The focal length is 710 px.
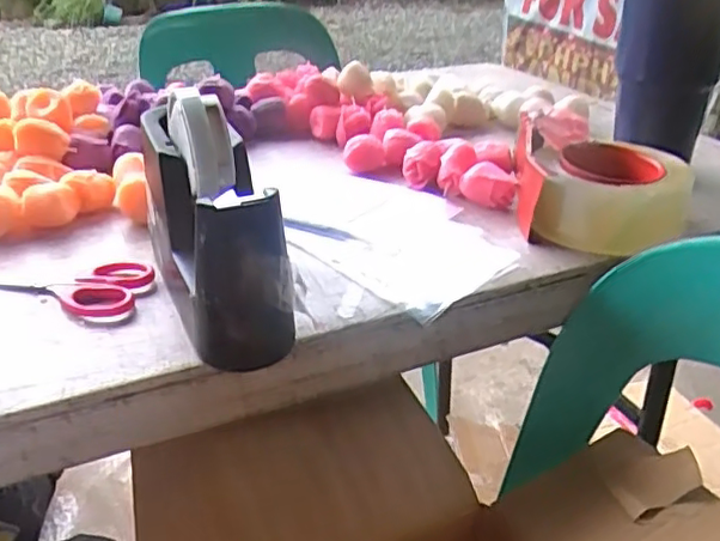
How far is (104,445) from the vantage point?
0.40 metres

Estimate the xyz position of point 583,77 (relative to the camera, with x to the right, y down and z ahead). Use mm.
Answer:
(779, -675, 2469)

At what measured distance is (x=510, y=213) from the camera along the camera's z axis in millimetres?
616

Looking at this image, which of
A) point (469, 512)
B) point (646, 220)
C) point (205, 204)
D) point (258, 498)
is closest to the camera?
point (205, 204)

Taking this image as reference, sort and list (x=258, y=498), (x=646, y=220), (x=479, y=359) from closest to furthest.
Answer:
(x=258, y=498) → (x=646, y=220) → (x=479, y=359)

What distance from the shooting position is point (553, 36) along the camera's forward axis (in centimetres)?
265.2

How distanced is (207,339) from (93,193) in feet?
0.81

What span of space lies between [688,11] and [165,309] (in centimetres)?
51.1

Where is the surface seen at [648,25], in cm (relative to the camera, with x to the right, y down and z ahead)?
(26.3, -22.3, 64.3)

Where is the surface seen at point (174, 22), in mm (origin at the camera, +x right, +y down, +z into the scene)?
(-345, -461, 1311)

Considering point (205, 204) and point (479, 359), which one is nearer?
point (205, 204)

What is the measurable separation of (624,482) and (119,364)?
1.092 ft

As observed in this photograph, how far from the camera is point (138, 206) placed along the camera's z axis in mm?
554

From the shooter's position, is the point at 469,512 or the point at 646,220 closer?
the point at 469,512

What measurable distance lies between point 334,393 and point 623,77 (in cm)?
43.9

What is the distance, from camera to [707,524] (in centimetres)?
44.0

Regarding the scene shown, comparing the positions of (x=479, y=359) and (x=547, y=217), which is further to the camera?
(x=479, y=359)

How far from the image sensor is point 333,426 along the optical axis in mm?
451

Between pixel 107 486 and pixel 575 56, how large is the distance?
2.21 metres

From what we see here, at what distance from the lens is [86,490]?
2.721 feet

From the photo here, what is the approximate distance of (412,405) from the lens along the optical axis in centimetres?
47.8

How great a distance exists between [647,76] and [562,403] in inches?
12.95

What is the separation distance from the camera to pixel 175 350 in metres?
0.42
